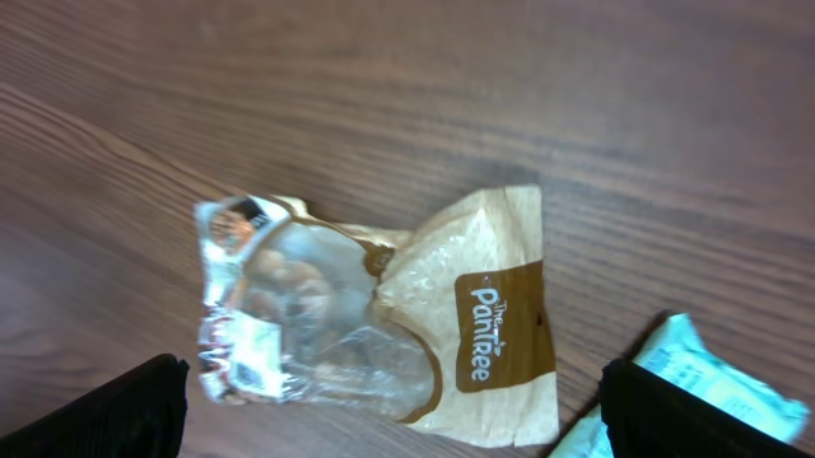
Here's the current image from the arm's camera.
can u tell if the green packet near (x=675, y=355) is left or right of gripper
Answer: right
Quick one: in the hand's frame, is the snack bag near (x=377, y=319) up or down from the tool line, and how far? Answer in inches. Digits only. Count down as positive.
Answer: 2.8
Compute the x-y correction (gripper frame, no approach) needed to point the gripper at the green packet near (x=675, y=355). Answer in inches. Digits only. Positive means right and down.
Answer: (5.6, 3.2)
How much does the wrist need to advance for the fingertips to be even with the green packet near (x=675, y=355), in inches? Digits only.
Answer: 3.9
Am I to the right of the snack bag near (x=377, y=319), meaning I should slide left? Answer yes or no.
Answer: Yes
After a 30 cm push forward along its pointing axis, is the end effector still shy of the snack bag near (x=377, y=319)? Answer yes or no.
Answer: No
